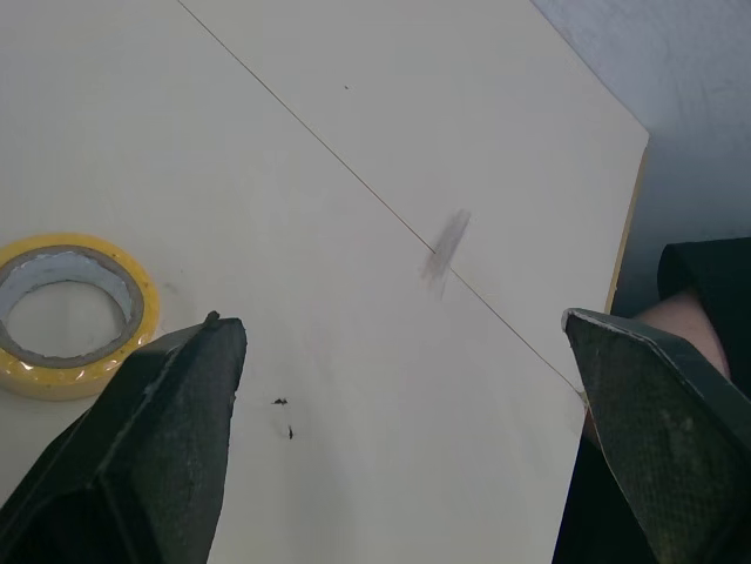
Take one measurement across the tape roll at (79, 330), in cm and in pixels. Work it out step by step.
Real size ≈ 5.0 cm
Opposite edges: (79, 234), (79, 397)
Size in pixels = 397 - 234 = 163 px
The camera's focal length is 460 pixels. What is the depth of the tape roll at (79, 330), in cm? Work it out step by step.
Distance = focal length × real size / size in pixels = 460 × 5.0 / 163 = 14.1 cm
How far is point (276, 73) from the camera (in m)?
0.25
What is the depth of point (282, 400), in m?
0.17
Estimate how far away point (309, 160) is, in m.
0.23
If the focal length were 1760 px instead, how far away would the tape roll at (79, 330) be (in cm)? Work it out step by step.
Distance = focal length × real size / size in pixels = 1760 × 5.0 / 163 = 54.0 cm
